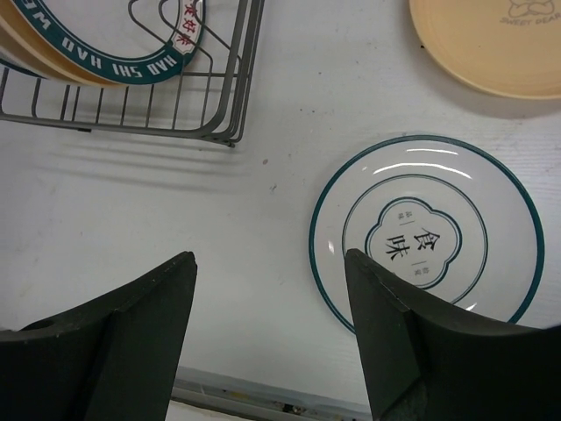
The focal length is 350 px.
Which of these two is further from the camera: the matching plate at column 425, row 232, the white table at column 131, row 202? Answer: the white table
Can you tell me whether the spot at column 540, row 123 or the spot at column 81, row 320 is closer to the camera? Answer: the spot at column 81, row 320
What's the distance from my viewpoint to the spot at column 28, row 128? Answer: approx. 409 millimetres
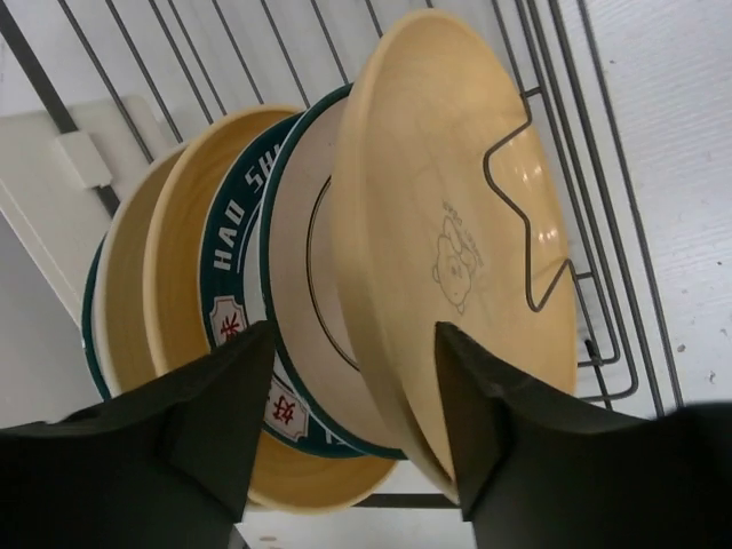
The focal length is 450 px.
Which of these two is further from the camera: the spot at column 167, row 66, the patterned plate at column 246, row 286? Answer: the spot at column 167, row 66
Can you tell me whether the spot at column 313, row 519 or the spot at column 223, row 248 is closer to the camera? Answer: the spot at column 223, row 248
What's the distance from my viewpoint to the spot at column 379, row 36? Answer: approx. 257 millimetres
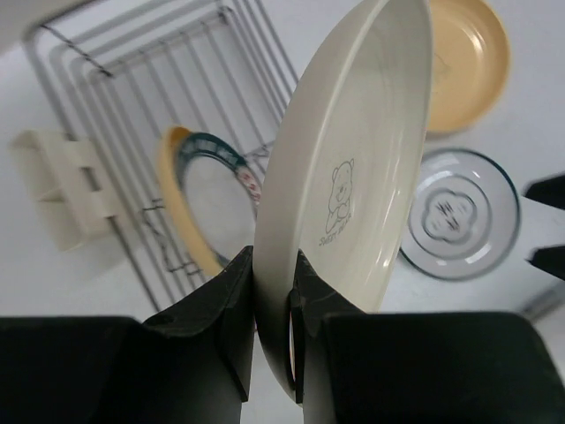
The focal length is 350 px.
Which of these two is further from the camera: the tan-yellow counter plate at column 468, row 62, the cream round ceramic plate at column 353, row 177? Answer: the tan-yellow counter plate
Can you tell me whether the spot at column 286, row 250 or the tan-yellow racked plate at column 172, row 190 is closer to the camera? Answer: the spot at column 286, row 250
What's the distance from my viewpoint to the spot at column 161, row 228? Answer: approx. 480 millimetres
